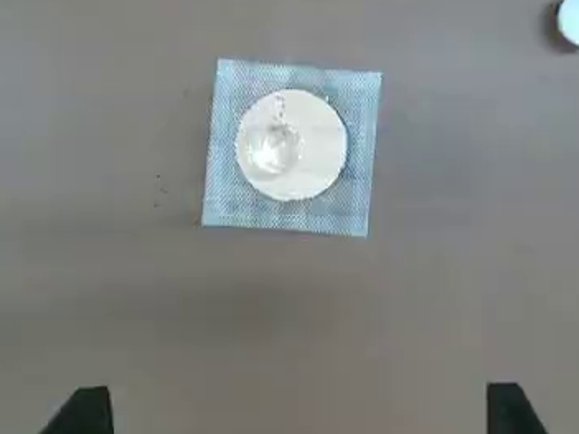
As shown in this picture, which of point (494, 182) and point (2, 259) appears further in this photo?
point (2, 259)

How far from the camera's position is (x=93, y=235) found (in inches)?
24.95

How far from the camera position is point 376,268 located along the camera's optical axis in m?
0.607

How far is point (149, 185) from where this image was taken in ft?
2.039

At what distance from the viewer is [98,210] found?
63.0cm

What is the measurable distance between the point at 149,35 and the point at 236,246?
217 millimetres

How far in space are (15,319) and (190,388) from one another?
18.4 centimetres

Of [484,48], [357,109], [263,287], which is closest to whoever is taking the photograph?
[357,109]

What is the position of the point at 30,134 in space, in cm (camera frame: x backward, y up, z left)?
(-62.8, 8.0, 24.7)

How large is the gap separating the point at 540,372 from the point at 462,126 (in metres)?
0.245

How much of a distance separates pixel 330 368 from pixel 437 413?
111mm

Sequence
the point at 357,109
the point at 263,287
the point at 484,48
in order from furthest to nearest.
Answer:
the point at 263,287 → the point at 484,48 → the point at 357,109

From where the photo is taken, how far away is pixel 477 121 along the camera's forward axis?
1.900 feet

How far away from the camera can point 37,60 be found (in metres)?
0.619

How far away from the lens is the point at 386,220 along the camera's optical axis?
0.600m

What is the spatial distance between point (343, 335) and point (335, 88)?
255 millimetres

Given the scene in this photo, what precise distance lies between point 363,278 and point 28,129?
1.151ft

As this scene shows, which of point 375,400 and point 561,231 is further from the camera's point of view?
point 375,400

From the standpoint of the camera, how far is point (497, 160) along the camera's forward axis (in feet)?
1.908

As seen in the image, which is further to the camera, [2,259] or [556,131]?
[2,259]

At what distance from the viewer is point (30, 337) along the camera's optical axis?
2.143 ft

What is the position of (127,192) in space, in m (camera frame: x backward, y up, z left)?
(-0.625, 0.025, 0.153)

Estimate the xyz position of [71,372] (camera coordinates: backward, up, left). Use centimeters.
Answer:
(-65.3, -14.9, 21.0)
